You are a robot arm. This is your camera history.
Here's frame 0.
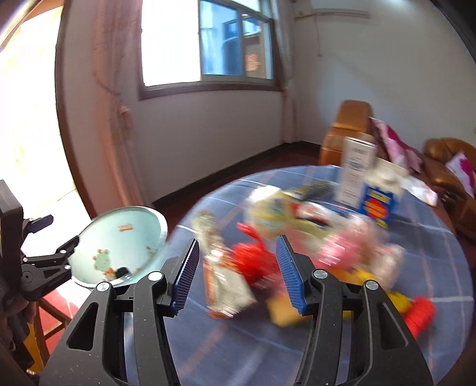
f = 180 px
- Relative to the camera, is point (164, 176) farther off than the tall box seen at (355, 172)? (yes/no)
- Yes.
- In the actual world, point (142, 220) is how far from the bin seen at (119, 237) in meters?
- 0.087 m.
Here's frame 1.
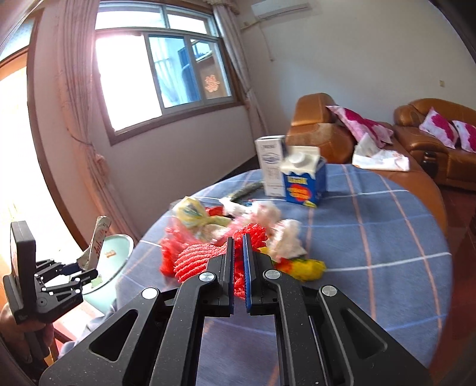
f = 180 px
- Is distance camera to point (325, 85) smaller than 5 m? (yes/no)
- Yes.
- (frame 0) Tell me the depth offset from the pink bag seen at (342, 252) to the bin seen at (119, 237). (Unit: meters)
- 0.213 m.
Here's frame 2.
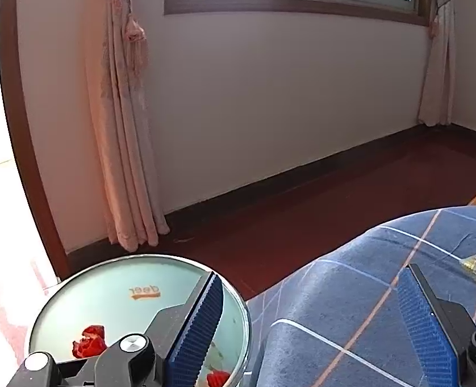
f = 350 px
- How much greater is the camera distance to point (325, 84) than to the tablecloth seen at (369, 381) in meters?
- 1.419 m.
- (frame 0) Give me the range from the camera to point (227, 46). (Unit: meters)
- 1.389 m.
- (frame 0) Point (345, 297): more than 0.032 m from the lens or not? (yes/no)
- Yes.
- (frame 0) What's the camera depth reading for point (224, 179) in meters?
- 1.829 m.
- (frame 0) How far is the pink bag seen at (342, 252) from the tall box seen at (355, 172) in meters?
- 0.200 m.
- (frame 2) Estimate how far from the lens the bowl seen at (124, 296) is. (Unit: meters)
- 0.400 m.
